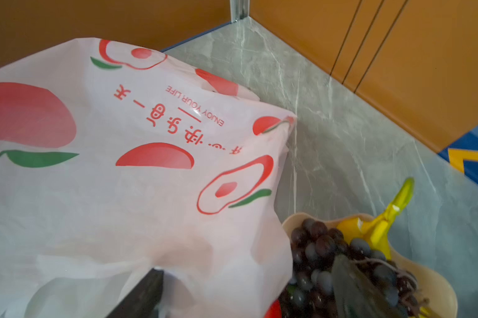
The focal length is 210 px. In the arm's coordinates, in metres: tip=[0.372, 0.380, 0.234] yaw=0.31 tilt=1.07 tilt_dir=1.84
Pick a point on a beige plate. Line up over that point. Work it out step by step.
Beige plate: pixel (443, 289)
Spot straight below the gripper: (245, 291)
Offset right in the picture ≈ 0.216 m
Offset up in the picture ≈ 0.001 m
Picture right, in the arm's axes = (cos(yaw), sin(yaw)) = (cos(0.31), sin(0.31)) = (0.952, 0.305)
Picture up, in the arm's axes = (-sin(yaw), cos(yaw)) = (-0.305, 0.952)
Move = offset right * picture right + offset up * picture up = 0.216 * (0.952, 0.305) + 0.001 * (-0.305, 0.952) = (0.205, 0.067) m
New position = tip + move = (0.372, 0.380) + (0.205, 0.067) = (0.577, 0.447) m
Distance to move = sqrt(0.205^2 + 0.067^2) = 0.216 m
Lined up to begin with (within 0.02 m)? 0.216 >= 0.02, so no
